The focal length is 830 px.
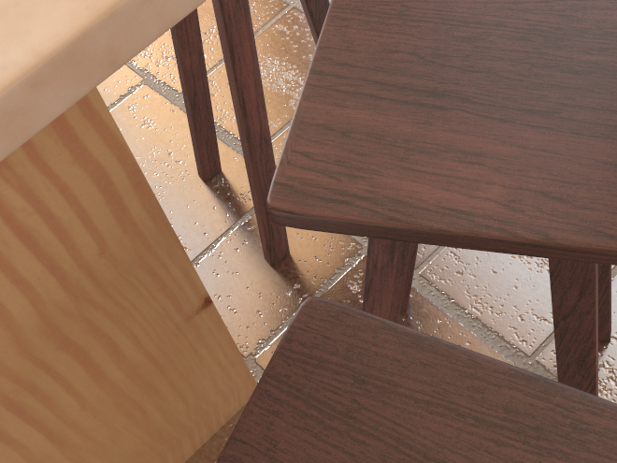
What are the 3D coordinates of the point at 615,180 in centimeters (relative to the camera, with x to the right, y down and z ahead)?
(30, -5, 82)

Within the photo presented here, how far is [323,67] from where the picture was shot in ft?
3.15

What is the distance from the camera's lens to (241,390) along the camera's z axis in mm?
1623

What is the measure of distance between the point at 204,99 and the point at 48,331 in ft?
2.65

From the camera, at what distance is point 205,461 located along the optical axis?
5.31 ft

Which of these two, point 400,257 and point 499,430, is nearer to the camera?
point 499,430

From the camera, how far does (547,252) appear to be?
2.63ft

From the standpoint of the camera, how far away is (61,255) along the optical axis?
1048 millimetres

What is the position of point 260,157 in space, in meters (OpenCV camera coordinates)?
(-0.09, -0.14, 1.60)

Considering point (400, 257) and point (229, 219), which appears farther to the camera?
point (229, 219)

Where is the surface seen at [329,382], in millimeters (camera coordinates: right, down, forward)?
(19, 137, 748)

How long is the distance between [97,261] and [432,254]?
0.88 m

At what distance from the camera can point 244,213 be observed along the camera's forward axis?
1931 millimetres

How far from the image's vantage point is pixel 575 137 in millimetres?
851

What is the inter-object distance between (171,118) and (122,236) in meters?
1.07

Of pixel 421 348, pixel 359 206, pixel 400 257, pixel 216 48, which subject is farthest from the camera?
pixel 216 48

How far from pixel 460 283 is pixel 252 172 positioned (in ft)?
1.63

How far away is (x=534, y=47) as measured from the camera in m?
0.93

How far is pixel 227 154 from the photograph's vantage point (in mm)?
2037

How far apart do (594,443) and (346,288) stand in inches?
43.7

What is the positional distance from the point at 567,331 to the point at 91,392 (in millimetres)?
704

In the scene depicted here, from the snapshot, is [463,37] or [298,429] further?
[463,37]

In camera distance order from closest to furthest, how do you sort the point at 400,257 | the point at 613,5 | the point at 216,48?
1. the point at 613,5
2. the point at 400,257
3. the point at 216,48
